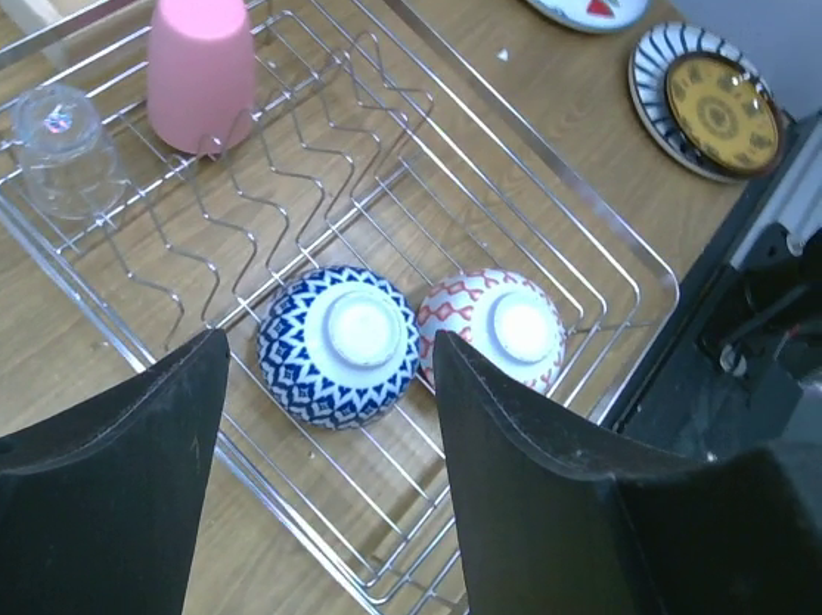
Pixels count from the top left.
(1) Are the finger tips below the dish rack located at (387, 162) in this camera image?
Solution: Yes.
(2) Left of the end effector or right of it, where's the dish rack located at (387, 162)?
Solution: Should be right.
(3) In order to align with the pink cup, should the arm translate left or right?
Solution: Left!
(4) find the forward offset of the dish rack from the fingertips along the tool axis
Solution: About 12.5 in.
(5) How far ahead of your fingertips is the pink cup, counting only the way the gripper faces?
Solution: About 9.6 in along the axis.
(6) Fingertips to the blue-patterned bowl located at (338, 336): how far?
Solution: The gap is 8.2 in.
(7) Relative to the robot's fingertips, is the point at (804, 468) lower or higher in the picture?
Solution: In the picture, the point at (804, 468) appears lower than the robot's fingertips.
